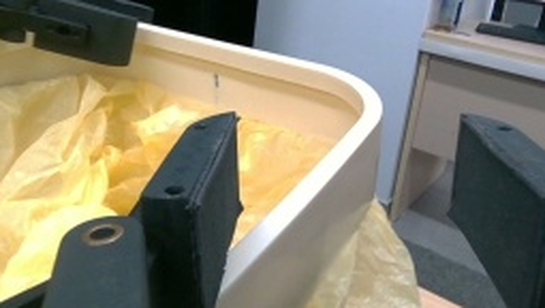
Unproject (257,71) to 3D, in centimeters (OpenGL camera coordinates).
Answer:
(-0.7, 3.9, -22.1)

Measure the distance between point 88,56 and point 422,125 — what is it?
148.3 cm

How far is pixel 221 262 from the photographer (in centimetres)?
8.7

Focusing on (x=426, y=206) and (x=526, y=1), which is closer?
(x=526, y=1)

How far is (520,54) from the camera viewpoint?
1303 millimetres

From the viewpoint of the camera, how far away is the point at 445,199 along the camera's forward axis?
189.8cm

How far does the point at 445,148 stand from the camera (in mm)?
1546

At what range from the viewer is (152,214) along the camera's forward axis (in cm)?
7.2

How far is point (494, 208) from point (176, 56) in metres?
0.186

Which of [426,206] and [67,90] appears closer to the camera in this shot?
[67,90]

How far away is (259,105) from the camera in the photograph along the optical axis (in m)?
0.227

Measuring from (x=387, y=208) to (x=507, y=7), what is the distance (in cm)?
109.2

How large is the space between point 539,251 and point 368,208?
110 millimetres

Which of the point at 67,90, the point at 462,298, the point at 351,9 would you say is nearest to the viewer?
the point at 67,90

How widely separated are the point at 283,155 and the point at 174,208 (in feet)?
0.488

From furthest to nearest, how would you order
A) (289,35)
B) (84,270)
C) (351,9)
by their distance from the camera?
(289,35), (351,9), (84,270)

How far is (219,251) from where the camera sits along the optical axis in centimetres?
8.6

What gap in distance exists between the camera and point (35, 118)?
0.226 m

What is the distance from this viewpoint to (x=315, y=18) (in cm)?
166.2

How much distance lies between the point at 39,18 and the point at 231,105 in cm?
9.2

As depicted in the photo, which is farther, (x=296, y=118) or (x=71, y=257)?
(x=296, y=118)

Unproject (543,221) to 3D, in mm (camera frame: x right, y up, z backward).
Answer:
(42, -10, -69)

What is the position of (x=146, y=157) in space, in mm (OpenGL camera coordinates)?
(-59, -1, -227)
